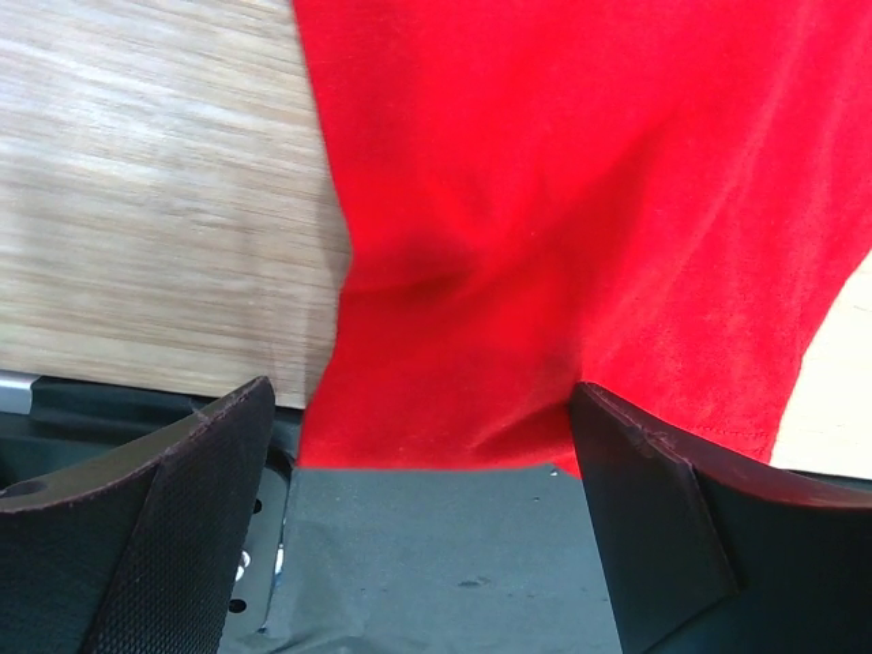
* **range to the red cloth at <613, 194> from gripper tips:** 7.4 centimeters.
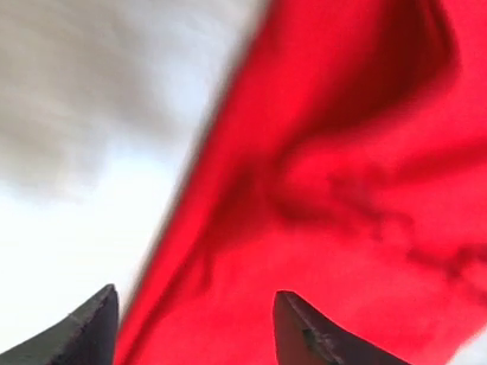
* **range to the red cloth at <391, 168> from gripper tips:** 11.6 centimeters.
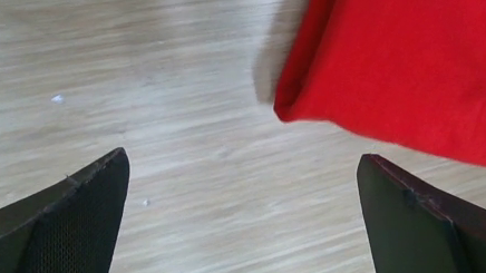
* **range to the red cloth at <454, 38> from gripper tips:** 16.7 centimeters.
